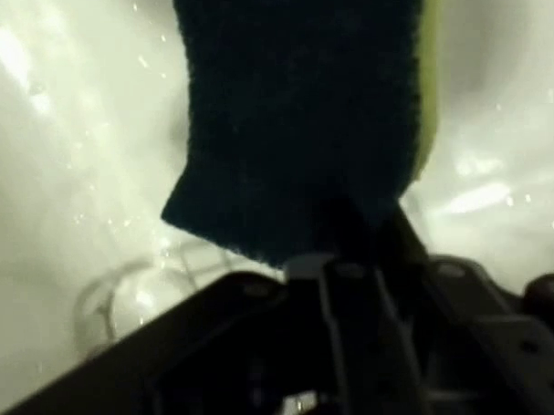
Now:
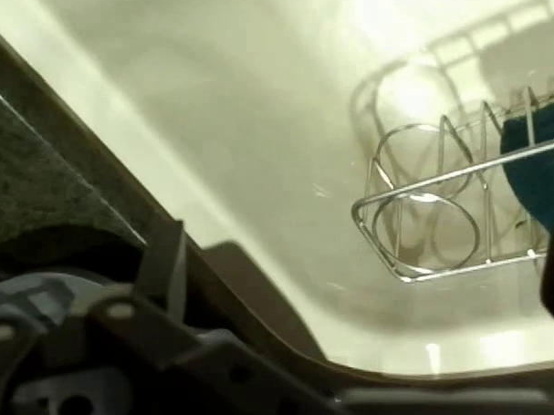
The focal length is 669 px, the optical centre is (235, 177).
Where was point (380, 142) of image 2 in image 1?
hidden
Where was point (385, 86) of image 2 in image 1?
[124, 287]
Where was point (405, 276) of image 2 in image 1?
out of view
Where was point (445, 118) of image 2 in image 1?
hidden
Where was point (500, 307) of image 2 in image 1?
out of view
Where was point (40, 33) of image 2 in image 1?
out of view
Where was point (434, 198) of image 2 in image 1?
out of view
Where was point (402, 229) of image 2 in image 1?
out of view
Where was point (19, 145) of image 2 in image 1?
out of view
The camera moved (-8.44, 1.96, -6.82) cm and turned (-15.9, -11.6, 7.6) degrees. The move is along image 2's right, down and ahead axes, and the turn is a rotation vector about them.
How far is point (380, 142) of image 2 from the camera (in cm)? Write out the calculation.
Same point in image 1: hidden, so can't triangulate
Estimated depth ≈ 47.1 cm
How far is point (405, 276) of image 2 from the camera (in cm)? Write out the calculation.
Same point in image 1: out of view, so can't triangulate
Estimated depth ≈ 39.3 cm
